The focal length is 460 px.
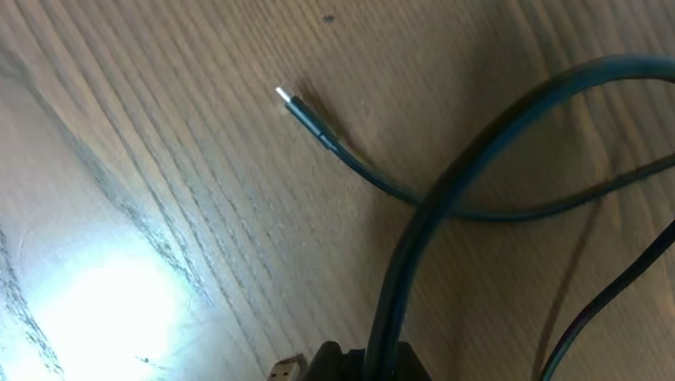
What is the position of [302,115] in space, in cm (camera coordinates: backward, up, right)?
(-20.3, 3.2, -1.5)

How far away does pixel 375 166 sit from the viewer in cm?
20.7

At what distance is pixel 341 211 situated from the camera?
205mm

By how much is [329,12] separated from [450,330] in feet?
0.507

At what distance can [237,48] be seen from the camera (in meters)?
0.201

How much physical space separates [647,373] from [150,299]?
242 mm

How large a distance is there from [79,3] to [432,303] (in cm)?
19.7

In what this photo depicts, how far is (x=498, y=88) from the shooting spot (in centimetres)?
21.2

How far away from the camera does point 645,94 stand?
0.722 ft

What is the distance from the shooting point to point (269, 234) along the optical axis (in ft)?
0.664

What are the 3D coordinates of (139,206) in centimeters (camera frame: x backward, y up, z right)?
(-19.7, -0.7, -8.3)

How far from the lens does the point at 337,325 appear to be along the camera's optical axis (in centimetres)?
20.5

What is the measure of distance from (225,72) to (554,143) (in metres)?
0.155

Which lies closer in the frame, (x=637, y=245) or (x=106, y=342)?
(x=106, y=342)

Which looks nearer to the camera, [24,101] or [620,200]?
[24,101]

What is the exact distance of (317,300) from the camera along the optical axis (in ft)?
0.671

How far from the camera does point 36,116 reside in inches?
7.63

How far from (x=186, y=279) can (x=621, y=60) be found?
0.748ft

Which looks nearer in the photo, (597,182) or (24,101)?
(24,101)

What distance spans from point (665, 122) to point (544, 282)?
103 millimetres

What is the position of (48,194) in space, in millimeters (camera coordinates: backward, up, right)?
(-194, -2, -117)
